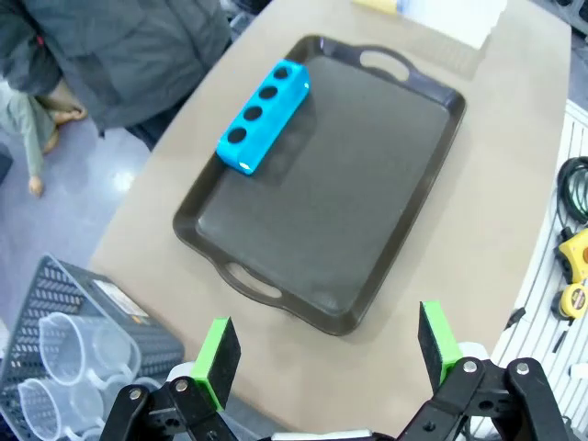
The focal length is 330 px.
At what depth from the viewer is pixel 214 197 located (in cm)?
47.5

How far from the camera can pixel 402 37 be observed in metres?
0.502

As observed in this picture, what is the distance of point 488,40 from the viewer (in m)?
0.477

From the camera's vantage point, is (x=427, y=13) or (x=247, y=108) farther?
(x=427, y=13)

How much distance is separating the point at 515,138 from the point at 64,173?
2.201 metres

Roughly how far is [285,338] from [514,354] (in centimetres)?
41.4

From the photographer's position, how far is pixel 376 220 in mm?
429

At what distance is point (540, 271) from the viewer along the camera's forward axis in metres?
0.491

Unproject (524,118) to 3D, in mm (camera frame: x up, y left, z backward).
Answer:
(176, -373, -434)

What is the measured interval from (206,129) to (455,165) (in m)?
0.387

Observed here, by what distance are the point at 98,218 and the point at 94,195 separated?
0.498 feet

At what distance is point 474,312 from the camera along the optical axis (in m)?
0.384

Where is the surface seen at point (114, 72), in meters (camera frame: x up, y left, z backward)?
(0.279, 0.328, -0.499)

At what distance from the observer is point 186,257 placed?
1.519ft

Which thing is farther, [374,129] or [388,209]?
[374,129]

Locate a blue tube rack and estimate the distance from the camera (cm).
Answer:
(264,116), 42.8 cm

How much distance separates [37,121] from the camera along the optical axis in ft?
5.144

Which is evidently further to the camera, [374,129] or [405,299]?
[374,129]
